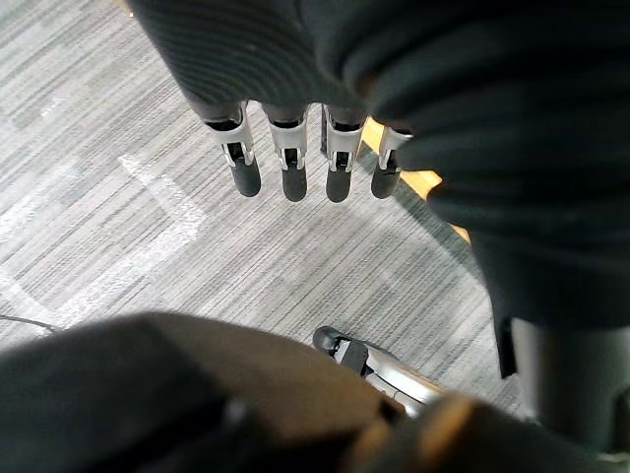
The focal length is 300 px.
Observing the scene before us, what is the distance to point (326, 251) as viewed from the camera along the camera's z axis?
0.599m

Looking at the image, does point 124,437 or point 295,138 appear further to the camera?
point 295,138

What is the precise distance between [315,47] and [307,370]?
0.276 ft

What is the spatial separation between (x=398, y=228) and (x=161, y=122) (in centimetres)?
57.6

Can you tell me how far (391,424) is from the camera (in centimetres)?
7.8

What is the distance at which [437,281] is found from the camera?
59.1cm

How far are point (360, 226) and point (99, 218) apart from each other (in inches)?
21.84

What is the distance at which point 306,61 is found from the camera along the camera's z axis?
0.070 m

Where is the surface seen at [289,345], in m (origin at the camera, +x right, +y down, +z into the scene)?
(-0.011, 0.032, 0.097)

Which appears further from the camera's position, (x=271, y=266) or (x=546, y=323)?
(x=271, y=266)

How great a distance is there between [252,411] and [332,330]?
19.69 inches

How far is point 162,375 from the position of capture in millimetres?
74

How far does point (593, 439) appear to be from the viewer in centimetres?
7.4

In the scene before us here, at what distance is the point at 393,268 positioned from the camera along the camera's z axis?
0.595 metres

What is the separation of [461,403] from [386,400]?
1.08 inches

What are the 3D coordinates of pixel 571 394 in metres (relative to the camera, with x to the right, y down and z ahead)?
(0.060, 0.036, 0.072)

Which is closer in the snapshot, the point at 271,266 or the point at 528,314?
the point at 528,314

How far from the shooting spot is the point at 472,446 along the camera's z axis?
66 millimetres

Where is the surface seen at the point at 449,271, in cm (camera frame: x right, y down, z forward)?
(25.3, 5.0, 59.4)

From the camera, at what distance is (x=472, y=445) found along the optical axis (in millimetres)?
66

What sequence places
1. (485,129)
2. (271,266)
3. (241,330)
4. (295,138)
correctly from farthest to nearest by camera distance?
(271,266), (295,138), (241,330), (485,129)

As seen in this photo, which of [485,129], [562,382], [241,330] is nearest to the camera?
[485,129]

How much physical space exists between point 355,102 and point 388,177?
0.243 ft
